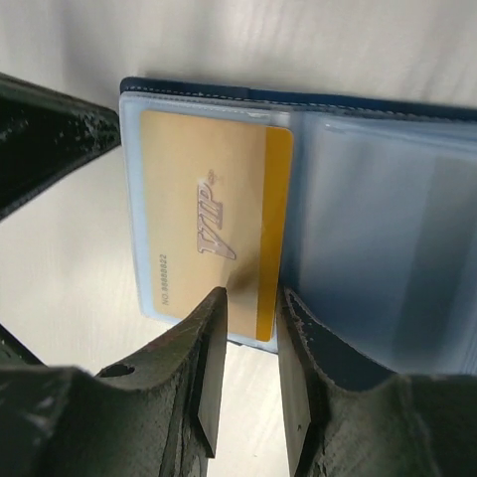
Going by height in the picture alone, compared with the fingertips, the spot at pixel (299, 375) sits lower.
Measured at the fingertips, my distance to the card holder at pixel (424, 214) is 7.0 cm.
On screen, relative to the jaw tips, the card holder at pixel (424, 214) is higher.
